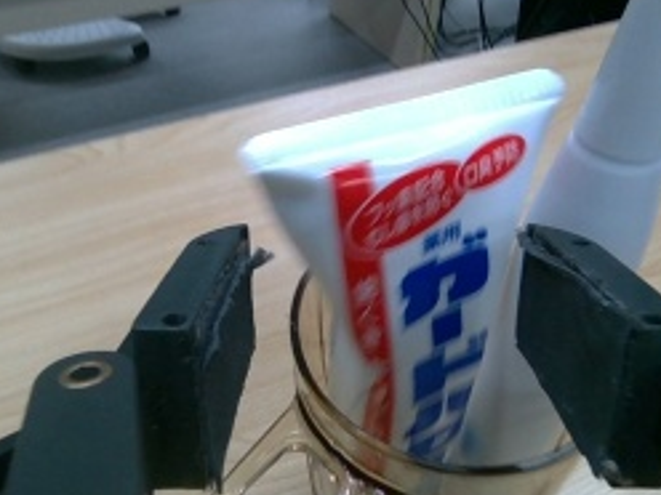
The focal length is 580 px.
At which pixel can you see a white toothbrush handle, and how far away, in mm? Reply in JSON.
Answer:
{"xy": [643, 89], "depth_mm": 92}

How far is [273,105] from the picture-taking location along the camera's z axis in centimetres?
40.4

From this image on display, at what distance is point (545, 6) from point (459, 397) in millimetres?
1342

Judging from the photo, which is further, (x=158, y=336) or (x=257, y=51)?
(x=257, y=51)

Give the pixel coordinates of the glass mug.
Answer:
[390,488]

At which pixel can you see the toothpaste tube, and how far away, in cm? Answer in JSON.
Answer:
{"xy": [422, 304], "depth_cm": 11.2}

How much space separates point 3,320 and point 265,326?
0.394 ft

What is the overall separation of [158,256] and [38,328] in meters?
0.064

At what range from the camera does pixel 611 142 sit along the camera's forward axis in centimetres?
9.9

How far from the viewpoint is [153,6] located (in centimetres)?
120.2

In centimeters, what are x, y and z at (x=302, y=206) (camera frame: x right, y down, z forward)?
(-0.4, -0.6, 8.1)

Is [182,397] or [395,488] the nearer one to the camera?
[182,397]

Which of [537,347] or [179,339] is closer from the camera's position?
[179,339]

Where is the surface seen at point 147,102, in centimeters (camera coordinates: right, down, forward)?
(-47.0, -37.4, 147.9)

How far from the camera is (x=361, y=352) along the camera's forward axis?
114 mm

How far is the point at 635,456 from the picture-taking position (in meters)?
0.074

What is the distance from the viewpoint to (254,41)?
175.0 centimetres

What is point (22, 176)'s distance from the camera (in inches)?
13.46

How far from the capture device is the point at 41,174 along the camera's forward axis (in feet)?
1.131

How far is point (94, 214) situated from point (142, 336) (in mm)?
273
